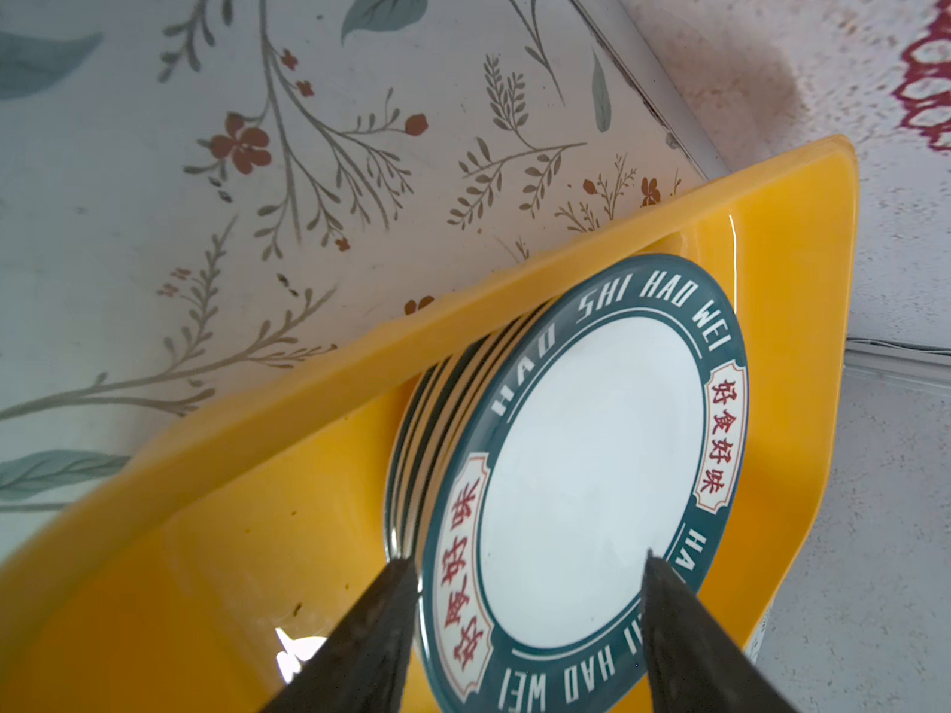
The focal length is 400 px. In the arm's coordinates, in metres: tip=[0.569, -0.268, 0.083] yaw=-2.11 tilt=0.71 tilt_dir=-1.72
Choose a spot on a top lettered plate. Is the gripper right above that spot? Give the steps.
Top lettered plate: at (595, 480)
Going straight down, the gripper lands at: (460, 520)
Offset right in the image ≈ 0.067 m
Offset up in the image ≈ -0.015 m, ignoring height (the point only appears above the landing spot because of the viewpoint)
Image right, in the arm's axes = (cos(yaw), sin(yaw)) = (cos(-2.11), sin(-2.11)) = (-0.513, -0.858)
Image up, in the arm's axes = (-sin(yaw), cos(yaw)) = (0.858, -0.513)
Move = offset right × image right + offset up × image up = 0.067 × (-0.513, -0.858) + (-0.015) × (0.858, -0.513) = (-0.047, -0.050) m
Goal = tip + move = (0.569, -0.268) + (-0.047, -0.050) = (0.522, -0.318) m
Distance to move = √((-0.047)² + (-0.050)²) = 0.069 m
Lined up (within 0.02 m)? 0.069 ≥ 0.02, so no
